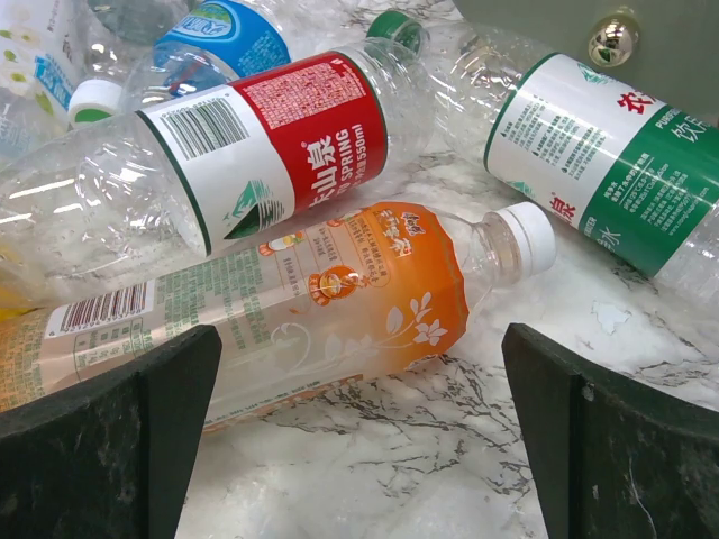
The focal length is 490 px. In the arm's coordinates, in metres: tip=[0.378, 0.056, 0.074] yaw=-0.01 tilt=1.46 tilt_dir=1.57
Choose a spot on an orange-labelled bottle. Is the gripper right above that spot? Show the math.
Orange-labelled bottle: pixel (272, 304)
Where the gripper would land: (361, 355)
Gap right in the picture ≈ -0.028 m
Gap up in the picture ≈ 0.011 m
Picture right, in the arm's axes = (cos(yaw), sin(yaw)) = (cos(-0.01), sin(-0.01)) = (1.000, -0.010)
Picture up, in the arm's axes = (-sin(yaw), cos(yaw)) = (0.010, 1.000)
Move = gap right * picture right + gap up * picture up = -0.028 * (1.000, -0.010) + 0.011 * (0.010, 1.000) = (-0.028, 0.011) m
New position = tip + move = (0.378, 0.056) + (-0.028, 0.011) = (0.350, 0.067) m
Length of the move = sqrt((-0.028)^2 + 0.011^2) = 0.030 m
Lined up (within 0.02 m)? 0.030 >= 0.02, so no
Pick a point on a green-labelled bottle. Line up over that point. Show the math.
Green-labelled bottle: pixel (642, 168)
Where the gripper would land: (361, 355)
Gap right in the picture ≈ 0.107 m
Gap up in the picture ≈ 0.066 m
Picture right, in the arm's axes = (cos(yaw), sin(yaw)) = (cos(-0.01), sin(-0.01)) = (1.000, -0.010)
Picture up, in the arm's axes = (-sin(yaw), cos(yaw)) = (0.010, 1.000)
Move = gap right * picture right + gap up * picture up = 0.107 * (1.000, -0.010) + 0.066 * (0.010, 1.000) = (0.108, 0.065) m
New position = tip + move = (0.378, 0.056) + (0.108, 0.065) = (0.486, 0.121) m
Length of the move = sqrt(0.108^2 + 0.065^2) = 0.126 m
Lined up before the move (within 0.02 m)? 0.126 >= 0.02, so no
